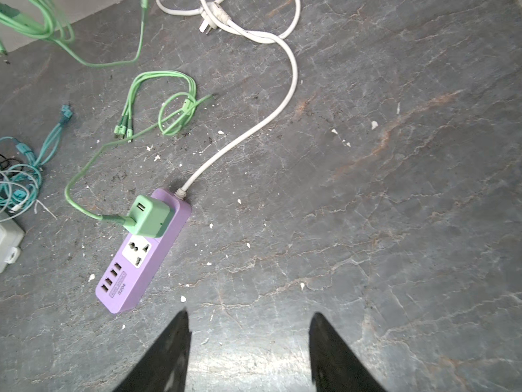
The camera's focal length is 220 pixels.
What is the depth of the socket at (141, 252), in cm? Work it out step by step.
Real size ≈ 5.8 cm
Edge pixels: (123, 241), (160, 264)
Apparent size = √((160 - 123)² + (264 - 241)²) = 44 px
Distance = focal length · real size / apparent size = 220 · 5.8 / 44 = 29.0 cm
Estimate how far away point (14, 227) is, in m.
0.388
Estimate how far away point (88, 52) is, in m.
0.450
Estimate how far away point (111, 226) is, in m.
0.348
